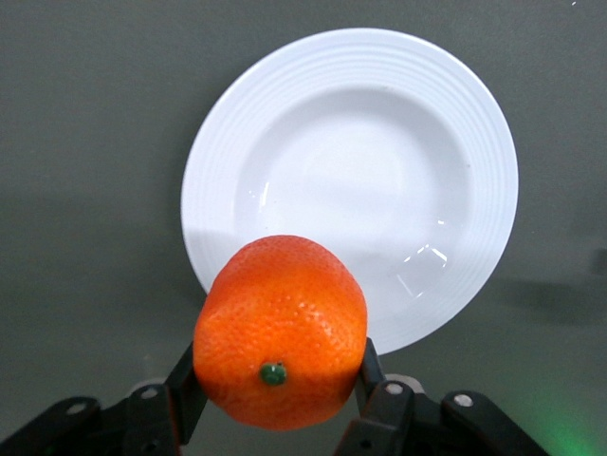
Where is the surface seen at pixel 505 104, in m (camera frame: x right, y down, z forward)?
(0.142, -0.091, 0.260)

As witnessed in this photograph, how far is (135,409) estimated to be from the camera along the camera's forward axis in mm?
105

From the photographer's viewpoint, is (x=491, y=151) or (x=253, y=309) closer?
(x=253, y=309)

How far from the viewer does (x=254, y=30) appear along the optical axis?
226 millimetres

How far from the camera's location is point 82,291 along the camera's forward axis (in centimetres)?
26.7

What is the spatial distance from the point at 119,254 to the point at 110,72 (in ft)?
0.394

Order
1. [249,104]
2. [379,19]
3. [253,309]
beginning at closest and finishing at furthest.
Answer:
1. [253,309]
2. [249,104]
3. [379,19]

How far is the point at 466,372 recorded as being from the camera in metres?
0.340

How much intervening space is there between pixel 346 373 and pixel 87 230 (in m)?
0.216

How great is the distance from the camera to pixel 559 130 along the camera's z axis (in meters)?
0.272

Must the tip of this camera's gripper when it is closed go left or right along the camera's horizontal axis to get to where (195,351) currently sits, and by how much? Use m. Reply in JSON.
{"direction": "left", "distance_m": 0.027}

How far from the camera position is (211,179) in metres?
0.220

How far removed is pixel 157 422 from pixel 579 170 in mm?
331

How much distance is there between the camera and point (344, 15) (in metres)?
0.229

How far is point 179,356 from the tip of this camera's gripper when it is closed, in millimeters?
164

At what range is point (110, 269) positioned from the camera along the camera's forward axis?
0.264 meters

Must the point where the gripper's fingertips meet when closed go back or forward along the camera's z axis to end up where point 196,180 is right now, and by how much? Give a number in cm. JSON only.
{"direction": "forward", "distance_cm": 5.4}

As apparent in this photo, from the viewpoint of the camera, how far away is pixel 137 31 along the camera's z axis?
21.8 cm

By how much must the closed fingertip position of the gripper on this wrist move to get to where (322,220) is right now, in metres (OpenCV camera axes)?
(0.022, -0.070, 0.100)

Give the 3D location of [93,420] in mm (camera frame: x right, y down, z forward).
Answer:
(-60, 53, 103)

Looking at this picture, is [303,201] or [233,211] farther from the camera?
[303,201]

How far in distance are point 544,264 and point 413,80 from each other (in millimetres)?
204

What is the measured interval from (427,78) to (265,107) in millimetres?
99

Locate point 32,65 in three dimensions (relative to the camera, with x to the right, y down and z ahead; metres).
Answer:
(-0.163, -0.099, 0.217)

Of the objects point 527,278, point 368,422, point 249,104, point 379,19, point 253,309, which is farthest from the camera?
point 527,278

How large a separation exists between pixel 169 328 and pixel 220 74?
0.623 ft
